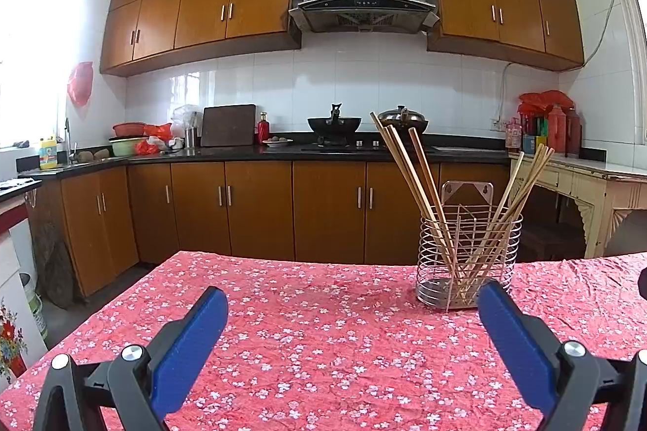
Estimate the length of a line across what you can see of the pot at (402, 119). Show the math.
True size ≈ 26.0 cm
Edges: (383, 111), (426, 127)
Size in the image = √((426 − 383)² + (127 − 111)²) = 46 px
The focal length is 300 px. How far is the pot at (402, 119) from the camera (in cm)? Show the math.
Distance = focal length × true size ÷ size in the image = 300 × 26.0 ÷ 46 = 169.6 cm
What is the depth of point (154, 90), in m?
1.952
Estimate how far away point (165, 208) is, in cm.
156.0
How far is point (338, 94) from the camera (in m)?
1.950
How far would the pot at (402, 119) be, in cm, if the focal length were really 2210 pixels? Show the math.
Distance = focal length × true size ÷ size in the image = 2210 × 26.0 ÷ 46 = 1249.1 cm
